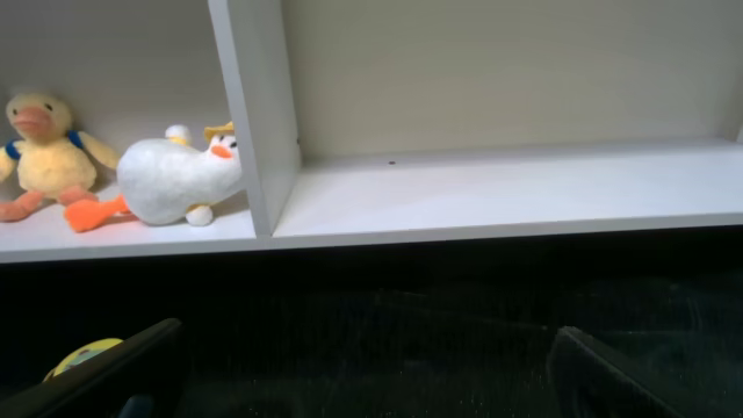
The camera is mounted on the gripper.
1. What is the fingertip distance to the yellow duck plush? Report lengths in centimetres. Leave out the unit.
44
